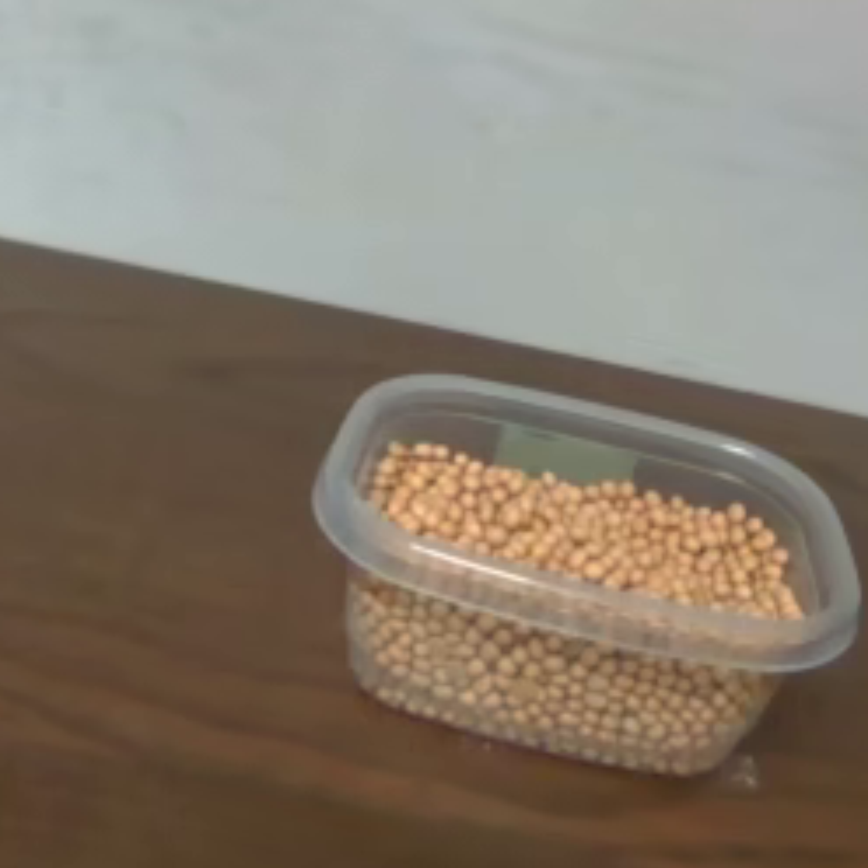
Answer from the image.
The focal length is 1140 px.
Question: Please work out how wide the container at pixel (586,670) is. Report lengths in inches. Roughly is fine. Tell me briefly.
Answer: The true width of the container at pixel (586,670) is 6 in.

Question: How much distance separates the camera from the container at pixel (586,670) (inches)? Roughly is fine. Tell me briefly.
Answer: The z-distance from the camera to the container at pixel (586,670) is 12 in.

